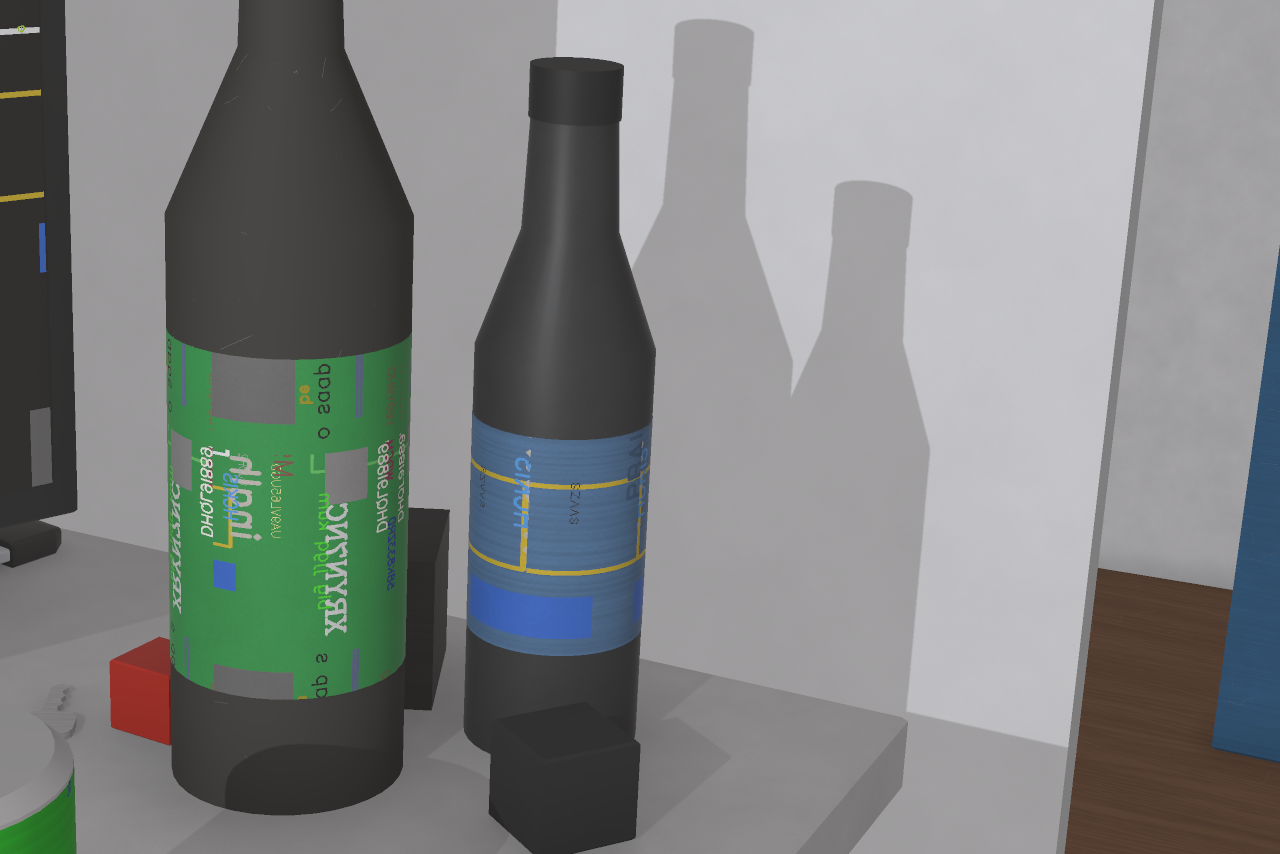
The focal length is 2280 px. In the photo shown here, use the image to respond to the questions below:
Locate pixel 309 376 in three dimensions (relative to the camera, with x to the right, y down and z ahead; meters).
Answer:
(-0.099, -0.015, 0.679)

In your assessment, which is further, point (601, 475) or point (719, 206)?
point (719, 206)

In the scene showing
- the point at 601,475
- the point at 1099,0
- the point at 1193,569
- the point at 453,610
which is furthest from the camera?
the point at 1193,569

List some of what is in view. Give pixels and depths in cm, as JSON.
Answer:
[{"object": "bottle", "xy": [561, 429], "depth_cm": 72.9}]

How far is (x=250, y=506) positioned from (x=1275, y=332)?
1.791 metres

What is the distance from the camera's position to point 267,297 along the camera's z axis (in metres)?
0.671

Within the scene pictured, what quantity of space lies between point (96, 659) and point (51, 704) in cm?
4.6

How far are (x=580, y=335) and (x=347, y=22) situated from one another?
0.443 meters

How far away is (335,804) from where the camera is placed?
2.381 ft

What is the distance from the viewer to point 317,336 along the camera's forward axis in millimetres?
677

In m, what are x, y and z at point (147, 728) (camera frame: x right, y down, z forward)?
(-0.166, 0.102, 0.767)

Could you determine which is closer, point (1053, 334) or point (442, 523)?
point (442, 523)

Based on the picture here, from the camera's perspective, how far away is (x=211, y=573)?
70.2cm

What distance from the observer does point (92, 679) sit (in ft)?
2.667

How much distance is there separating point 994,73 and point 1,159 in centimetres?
47.1

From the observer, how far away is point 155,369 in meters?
1.217

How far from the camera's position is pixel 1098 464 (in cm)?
101.3

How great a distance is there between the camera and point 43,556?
92.2 cm
